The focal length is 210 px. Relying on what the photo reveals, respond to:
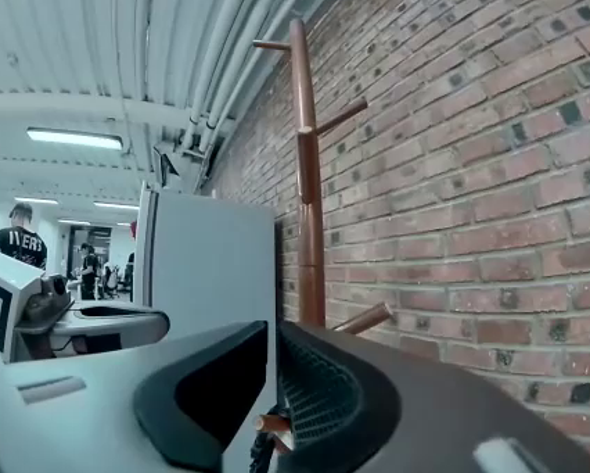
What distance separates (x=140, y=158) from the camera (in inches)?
107.64

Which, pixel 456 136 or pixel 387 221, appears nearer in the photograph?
pixel 456 136

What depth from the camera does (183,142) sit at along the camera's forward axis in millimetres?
2017

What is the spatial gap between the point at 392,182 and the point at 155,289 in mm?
789

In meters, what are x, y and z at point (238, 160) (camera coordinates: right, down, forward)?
(-0.467, -0.640, 1.643)

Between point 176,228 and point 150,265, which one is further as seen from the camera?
point 176,228

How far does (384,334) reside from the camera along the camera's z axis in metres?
0.51

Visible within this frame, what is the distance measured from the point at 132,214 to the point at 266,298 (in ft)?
13.24

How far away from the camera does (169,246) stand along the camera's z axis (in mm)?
648

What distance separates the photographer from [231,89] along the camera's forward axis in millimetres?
1283

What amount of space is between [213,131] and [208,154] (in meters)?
0.53

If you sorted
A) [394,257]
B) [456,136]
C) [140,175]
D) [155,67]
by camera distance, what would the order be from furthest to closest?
[140,175], [155,67], [394,257], [456,136]

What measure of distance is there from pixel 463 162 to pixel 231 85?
59.38 inches

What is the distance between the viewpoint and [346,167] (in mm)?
644

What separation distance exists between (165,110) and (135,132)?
2.567ft

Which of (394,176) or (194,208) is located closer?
(394,176)

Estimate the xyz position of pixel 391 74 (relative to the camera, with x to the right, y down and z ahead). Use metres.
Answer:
(0.286, -0.460, 0.480)

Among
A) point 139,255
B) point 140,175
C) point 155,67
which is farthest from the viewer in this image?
point 140,175

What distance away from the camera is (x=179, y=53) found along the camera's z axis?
1218 mm

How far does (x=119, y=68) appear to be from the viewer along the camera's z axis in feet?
3.82

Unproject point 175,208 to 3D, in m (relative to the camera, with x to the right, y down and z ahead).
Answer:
(-0.427, -0.097, 0.672)

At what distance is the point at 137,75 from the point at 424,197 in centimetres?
239.2

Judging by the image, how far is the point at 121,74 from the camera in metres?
1.25
